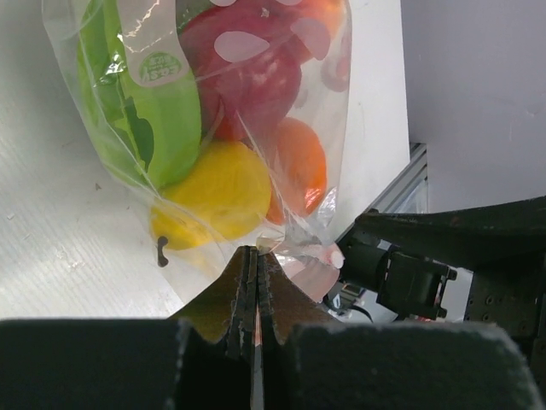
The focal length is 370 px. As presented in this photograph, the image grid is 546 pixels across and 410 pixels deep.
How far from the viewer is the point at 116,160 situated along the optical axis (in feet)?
0.632

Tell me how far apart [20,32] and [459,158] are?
679mm

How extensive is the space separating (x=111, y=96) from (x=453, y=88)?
0.598 metres

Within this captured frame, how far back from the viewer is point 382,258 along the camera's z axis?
0.508 meters

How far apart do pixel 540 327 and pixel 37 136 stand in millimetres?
297

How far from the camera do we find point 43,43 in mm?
224

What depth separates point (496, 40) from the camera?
0.550m

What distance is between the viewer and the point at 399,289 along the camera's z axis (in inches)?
18.67

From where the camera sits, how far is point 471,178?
694 millimetres

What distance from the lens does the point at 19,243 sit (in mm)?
233

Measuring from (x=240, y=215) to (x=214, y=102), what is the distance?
0.221 ft

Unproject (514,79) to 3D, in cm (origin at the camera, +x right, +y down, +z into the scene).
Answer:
(36.0, -18.8, 56.4)

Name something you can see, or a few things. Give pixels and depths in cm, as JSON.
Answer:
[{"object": "bag", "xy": [152, 162], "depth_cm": 19.6}]

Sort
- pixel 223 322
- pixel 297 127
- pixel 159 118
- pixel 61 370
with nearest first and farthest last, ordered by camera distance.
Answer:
pixel 61 370
pixel 223 322
pixel 159 118
pixel 297 127

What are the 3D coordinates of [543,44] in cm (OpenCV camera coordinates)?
(37.1, -22.0, 52.1)

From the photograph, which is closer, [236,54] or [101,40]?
[101,40]

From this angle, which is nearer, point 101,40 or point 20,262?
point 101,40

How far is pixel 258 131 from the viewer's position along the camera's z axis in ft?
0.754
